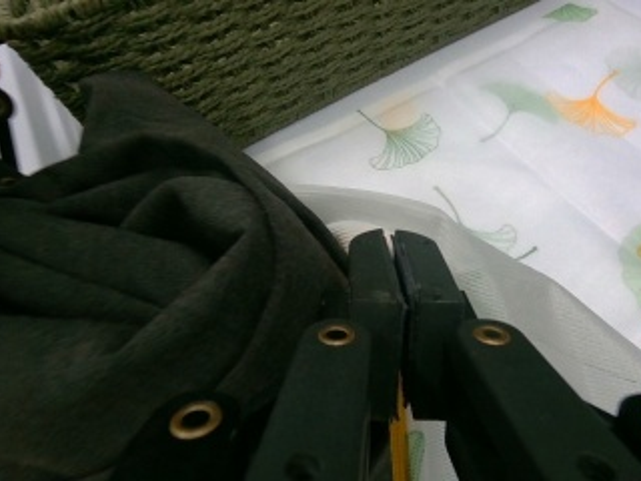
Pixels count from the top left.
1. How far does the camera sit from the spot at pixel (283,25)?
around 242 millimeters
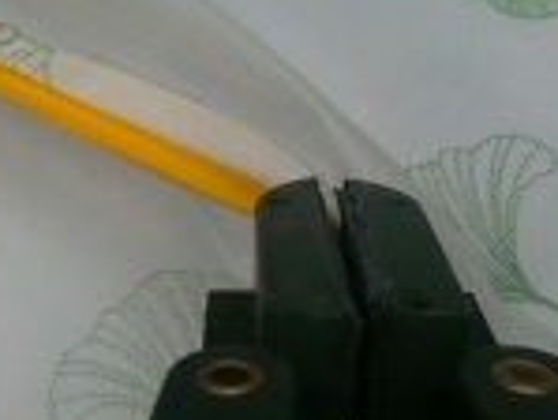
2. How far does the camera sit from the spot at pixel (1,369)?
around 141 millimeters
